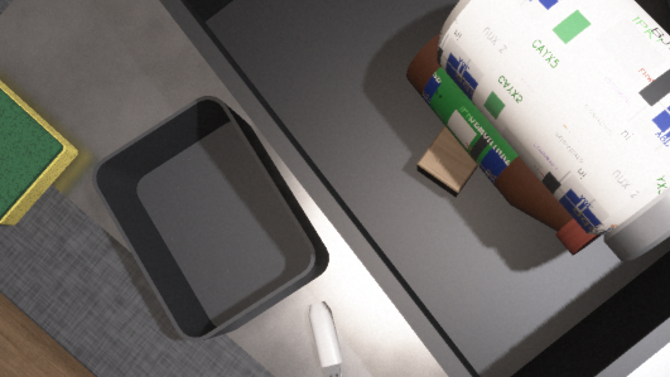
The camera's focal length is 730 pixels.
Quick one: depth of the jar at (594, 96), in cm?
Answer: Roughly 28.1 cm.
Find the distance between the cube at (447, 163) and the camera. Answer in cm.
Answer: That's 40.5 cm.
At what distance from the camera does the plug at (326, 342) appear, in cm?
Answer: About 42.1 cm.
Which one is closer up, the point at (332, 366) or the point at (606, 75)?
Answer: I'd say the point at (606, 75).
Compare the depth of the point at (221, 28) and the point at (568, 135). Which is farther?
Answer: My answer is the point at (221, 28).
